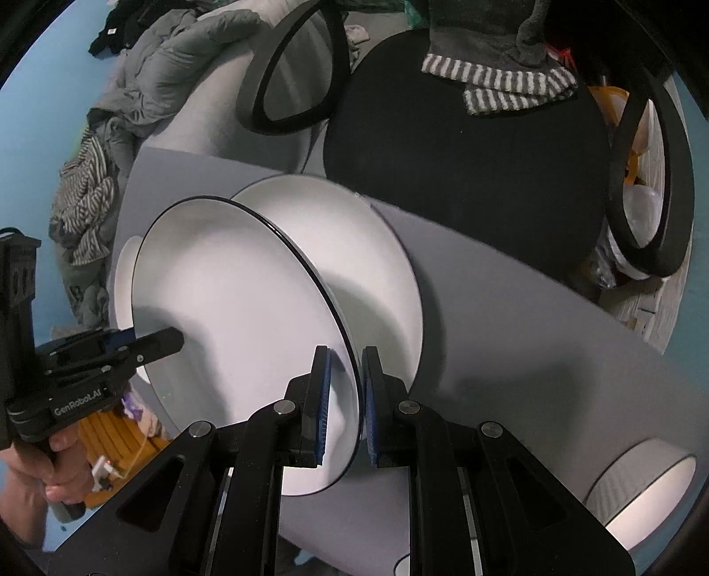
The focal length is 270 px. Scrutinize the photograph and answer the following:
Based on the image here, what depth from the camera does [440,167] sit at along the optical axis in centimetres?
32.5

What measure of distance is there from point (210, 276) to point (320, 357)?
0.072 m

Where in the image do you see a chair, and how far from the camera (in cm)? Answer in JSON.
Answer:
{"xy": [465, 155], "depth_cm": 30.9}

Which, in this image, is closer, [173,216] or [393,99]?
[173,216]

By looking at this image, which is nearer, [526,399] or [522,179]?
[526,399]

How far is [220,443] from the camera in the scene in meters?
0.061

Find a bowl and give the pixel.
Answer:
(638, 492)

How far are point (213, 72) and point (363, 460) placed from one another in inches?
34.32

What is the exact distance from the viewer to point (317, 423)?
68 millimetres

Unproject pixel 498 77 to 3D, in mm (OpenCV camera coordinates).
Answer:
(217, -296, 251)

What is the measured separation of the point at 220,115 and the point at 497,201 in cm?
66.3

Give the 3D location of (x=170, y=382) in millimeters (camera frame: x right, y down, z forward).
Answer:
(-106, 57, 134)

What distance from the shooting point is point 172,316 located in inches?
5.43

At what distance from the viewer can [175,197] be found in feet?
0.726

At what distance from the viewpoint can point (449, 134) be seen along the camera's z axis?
31.3cm

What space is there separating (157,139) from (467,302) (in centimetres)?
95.5

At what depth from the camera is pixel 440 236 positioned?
137 millimetres

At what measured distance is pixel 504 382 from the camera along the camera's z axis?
12.6 centimetres

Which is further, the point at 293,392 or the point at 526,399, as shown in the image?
the point at 526,399
